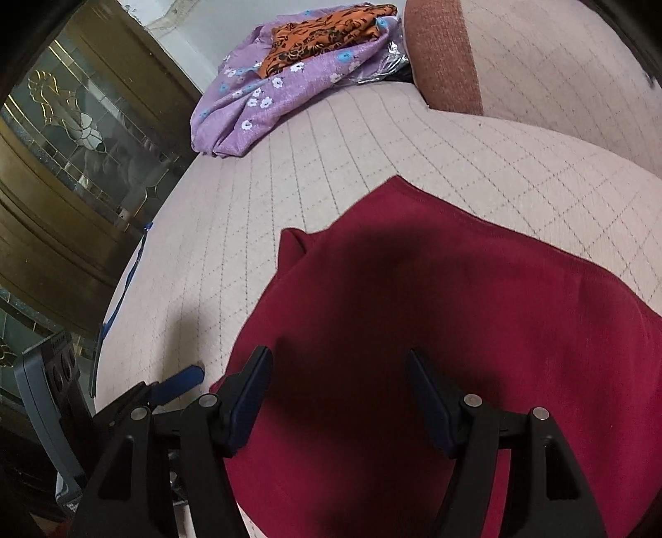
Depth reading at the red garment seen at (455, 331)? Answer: Depth: 11.9 cm.
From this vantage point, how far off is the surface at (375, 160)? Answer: I'd say 23.6 cm.
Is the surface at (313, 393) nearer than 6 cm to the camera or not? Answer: no
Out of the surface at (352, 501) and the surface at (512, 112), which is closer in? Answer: I'd say the surface at (352, 501).
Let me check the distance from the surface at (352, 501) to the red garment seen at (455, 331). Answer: Roughly 10.4 cm.
